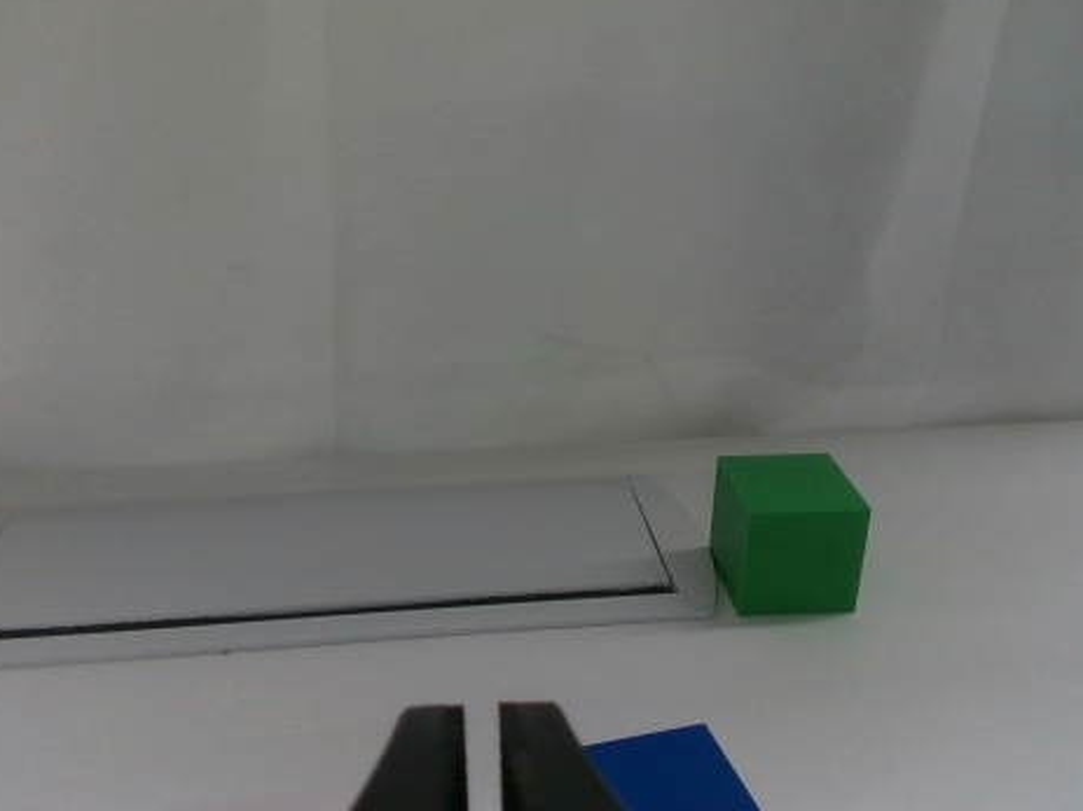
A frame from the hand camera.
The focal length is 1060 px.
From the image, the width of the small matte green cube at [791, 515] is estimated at 0.065 m.
